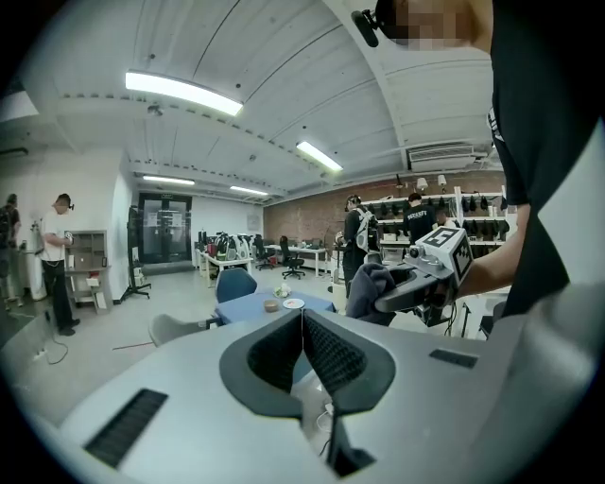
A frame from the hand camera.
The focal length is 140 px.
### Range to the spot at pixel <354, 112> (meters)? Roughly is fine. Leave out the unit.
1.7

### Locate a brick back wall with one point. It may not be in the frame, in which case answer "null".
<312, 214>

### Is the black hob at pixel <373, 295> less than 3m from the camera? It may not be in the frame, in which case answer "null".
null

